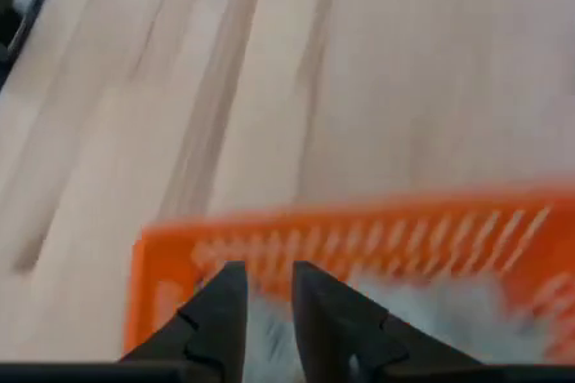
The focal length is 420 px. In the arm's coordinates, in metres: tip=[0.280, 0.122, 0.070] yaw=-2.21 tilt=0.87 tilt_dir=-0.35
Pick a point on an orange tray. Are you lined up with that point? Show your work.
Orange tray: at (547, 236)
Spot straight below the gripper: (311, 329)
Gap right in the image: about 0.082 m
Gap up in the image: about 0.019 m
Image right, in the arm's axes = (cos(yaw), sin(yaw)) = (cos(-2.21), sin(-2.21)) = (-0.597, -0.803)
Image up, in the arm's axes = (-sin(yaw), cos(yaw)) = (0.803, -0.597)
Move = gap right * image right + gap up * image up = 0.082 * (-0.597, -0.803) + 0.019 * (0.803, -0.597) = (-0.034, -0.077) m
New position = tip + move = (0.280, 0.122) + (-0.034, -0.077) = (0.246, 0.045) m
Distance to move = sqrt((-0.034)^2 + (-0.077)^2) = 0.084 m
Lined up (within 0.02 m)? 0.084 >= 0.02, so no
